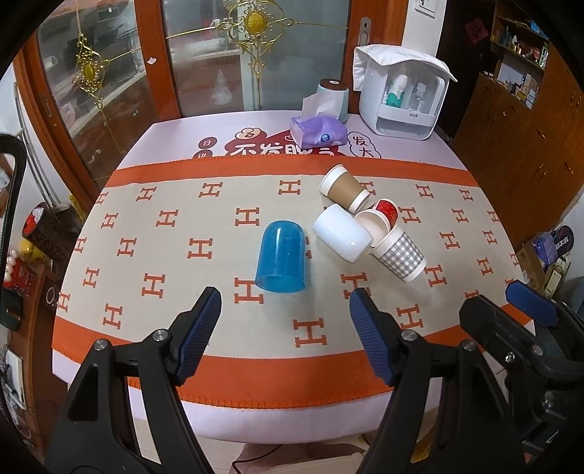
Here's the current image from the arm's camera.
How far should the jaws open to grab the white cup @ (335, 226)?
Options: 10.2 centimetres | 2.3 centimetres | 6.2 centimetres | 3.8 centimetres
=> 6.2 centimetres
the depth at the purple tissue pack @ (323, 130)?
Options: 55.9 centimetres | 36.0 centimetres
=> 55.9 centimetres
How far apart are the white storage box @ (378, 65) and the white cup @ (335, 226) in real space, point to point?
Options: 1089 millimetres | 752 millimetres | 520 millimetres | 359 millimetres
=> 520 millimetres
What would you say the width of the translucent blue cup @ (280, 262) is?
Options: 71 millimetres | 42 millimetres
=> 71 millimetres
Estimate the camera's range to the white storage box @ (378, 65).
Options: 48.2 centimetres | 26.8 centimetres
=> 48.2 centimetres
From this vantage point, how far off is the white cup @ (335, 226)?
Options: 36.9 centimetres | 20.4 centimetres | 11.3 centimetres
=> 36.9 centimetres
